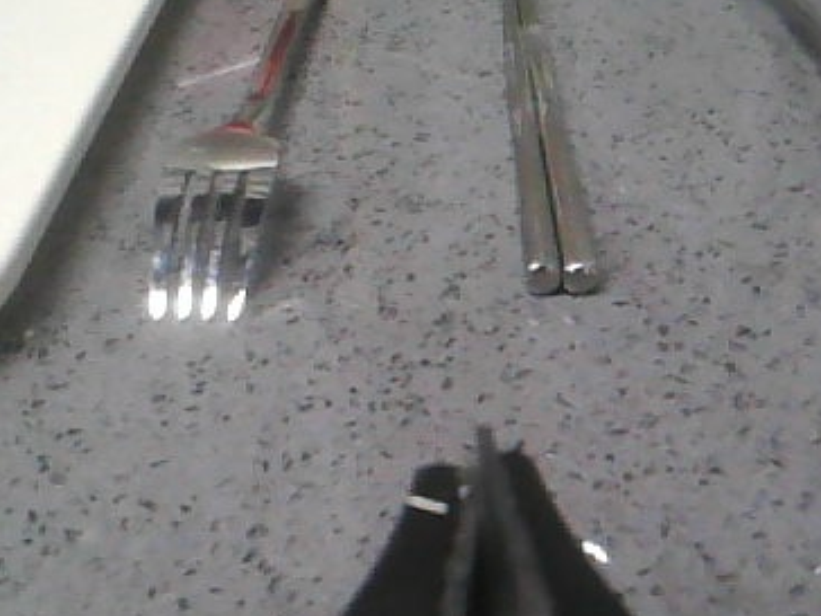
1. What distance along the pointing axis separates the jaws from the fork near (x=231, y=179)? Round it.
12 centimeters
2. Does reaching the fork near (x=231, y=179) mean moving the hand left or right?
left
